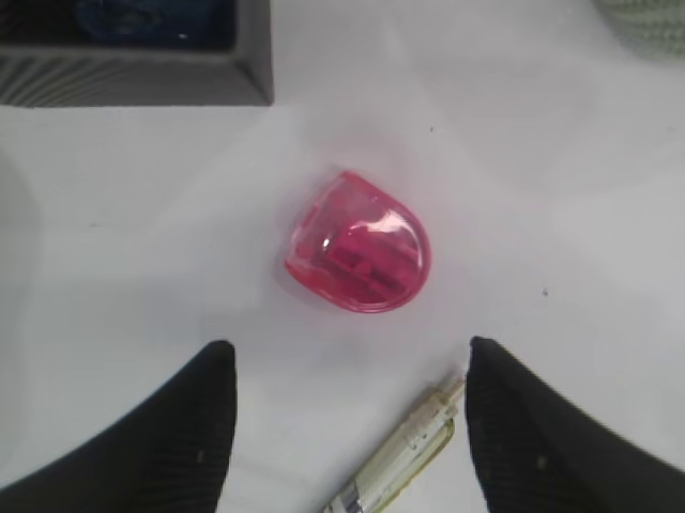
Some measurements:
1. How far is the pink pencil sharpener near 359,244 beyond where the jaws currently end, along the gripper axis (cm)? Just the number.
4.1
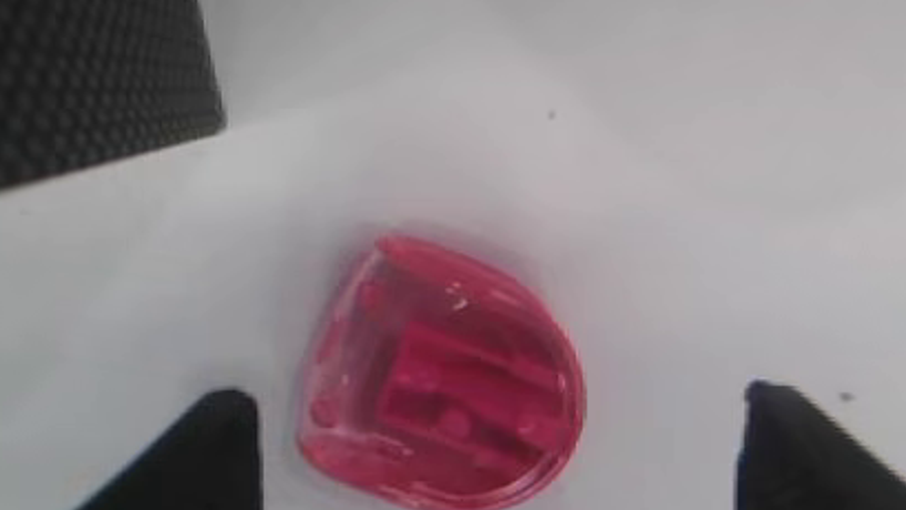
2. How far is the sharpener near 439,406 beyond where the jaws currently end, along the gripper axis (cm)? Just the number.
3.4
